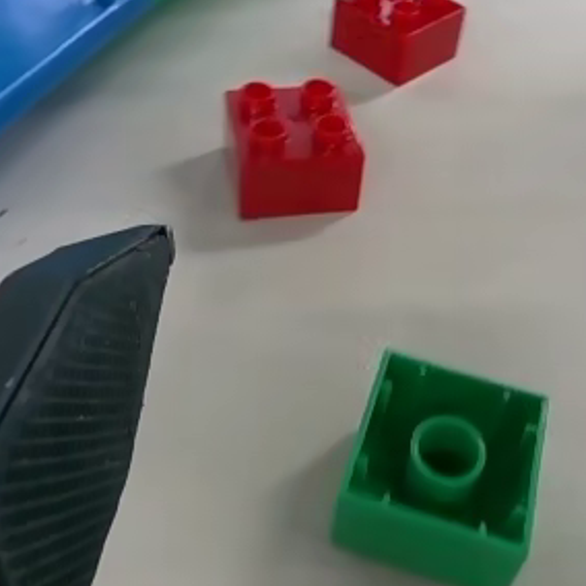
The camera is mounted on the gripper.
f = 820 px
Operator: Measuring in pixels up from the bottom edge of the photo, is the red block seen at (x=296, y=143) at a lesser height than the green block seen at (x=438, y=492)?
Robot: no
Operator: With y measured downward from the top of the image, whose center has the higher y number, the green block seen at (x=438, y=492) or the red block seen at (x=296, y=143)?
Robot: the green block
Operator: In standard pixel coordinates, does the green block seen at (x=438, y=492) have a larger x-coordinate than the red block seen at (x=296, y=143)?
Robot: yes
